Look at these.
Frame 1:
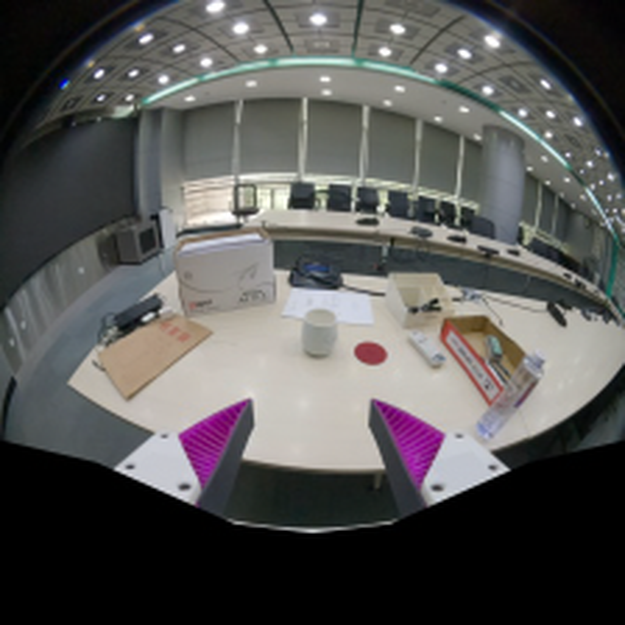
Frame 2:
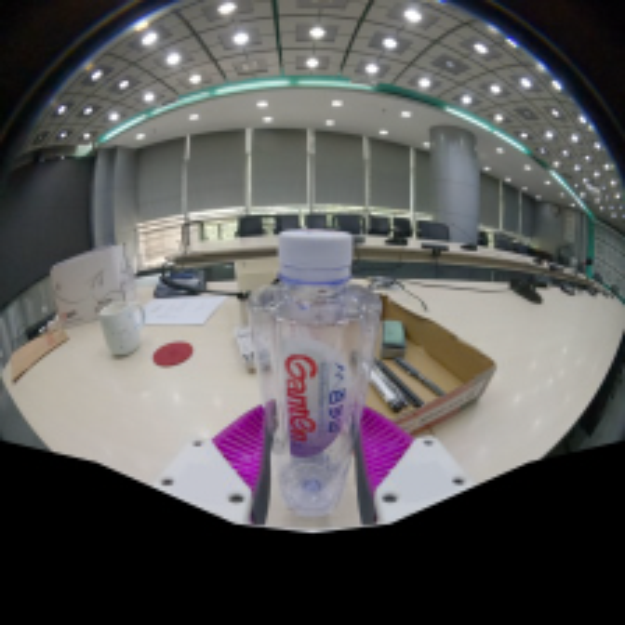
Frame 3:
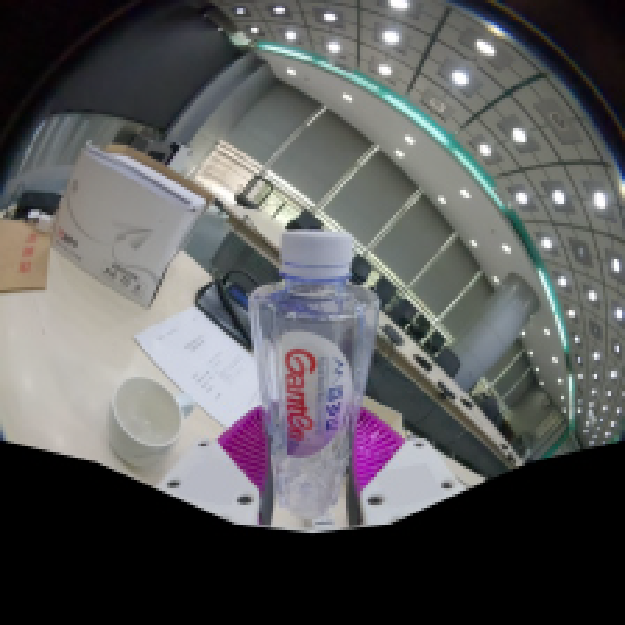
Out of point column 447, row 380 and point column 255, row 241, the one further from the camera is point column 447, row 380.
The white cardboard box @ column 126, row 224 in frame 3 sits 11.6 inches from the camera.
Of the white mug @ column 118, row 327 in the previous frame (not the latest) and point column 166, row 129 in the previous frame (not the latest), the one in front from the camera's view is the white mug @ column 118, row 327 in the previous frame (not the latest).
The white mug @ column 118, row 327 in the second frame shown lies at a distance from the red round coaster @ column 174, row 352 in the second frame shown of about 5.4 inches.
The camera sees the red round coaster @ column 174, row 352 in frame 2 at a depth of 16.8 inches.
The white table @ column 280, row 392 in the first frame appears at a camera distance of 20.3 inches.
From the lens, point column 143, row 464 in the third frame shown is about 6.9 inches away.
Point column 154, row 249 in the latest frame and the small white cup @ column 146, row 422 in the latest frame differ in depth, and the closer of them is the small white cup @ column 146, row 422 in the latest frame.
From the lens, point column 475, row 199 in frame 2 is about 136.0 inches away.
